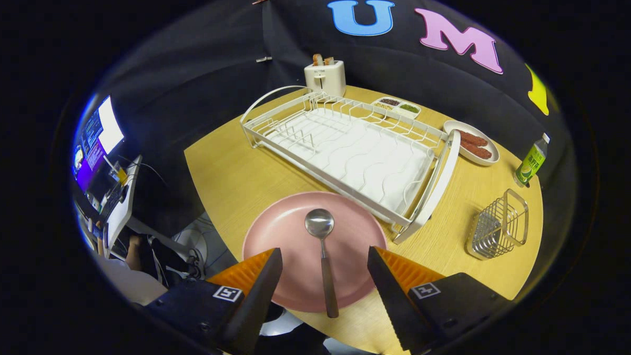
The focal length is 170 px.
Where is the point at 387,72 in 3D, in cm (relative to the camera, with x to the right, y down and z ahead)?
(30.5, -53.7, 57.2)

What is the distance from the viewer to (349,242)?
22.2 cm

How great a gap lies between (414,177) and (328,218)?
186mm

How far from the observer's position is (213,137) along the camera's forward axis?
507 millimetres

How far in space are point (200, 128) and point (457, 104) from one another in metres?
1.24

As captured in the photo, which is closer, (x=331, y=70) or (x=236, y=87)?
(x=331, y=70)

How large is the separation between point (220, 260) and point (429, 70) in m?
1.61

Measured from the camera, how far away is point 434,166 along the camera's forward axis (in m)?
0.30

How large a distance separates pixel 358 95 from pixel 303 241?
2.143 ft

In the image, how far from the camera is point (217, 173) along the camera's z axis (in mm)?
376

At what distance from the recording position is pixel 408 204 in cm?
24.9

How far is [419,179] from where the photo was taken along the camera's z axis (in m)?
0.28

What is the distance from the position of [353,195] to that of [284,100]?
587 mm

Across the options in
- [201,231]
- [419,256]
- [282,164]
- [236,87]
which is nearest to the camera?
[419,256]

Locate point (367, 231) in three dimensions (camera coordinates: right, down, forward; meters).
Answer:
(0.072, 0.087, 0.224)

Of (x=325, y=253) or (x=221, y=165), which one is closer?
(x=325, y=253)

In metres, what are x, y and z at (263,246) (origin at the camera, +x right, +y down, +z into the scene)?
(-0.079, 0.116, 0.229)

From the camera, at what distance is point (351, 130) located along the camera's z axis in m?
0.41

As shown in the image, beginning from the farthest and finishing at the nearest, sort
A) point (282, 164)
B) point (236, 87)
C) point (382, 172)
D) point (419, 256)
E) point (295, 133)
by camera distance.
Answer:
point (236, 87) > point (295, 133) > point (282, 164) > point (382, 172) > point (419, 256)

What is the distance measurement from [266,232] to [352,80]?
2.810ft

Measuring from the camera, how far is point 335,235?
234mm

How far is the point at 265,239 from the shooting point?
9.28 inches
